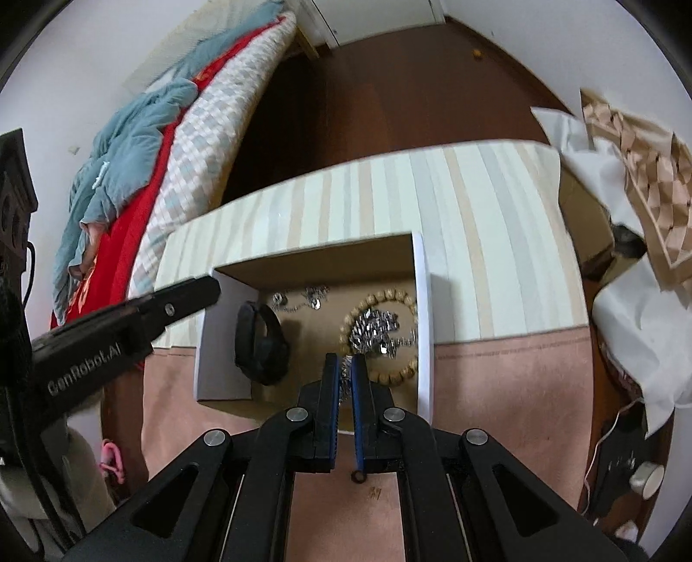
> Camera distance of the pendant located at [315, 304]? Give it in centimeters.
Approximately 24.4 cm
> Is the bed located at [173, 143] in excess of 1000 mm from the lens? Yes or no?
No
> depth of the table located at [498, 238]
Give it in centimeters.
Approximately 19.8 cm
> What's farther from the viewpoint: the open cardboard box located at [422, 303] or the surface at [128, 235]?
The surface at [128, 235]
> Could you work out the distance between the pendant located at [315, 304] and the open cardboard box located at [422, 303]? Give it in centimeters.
Approximately 12.5 cm
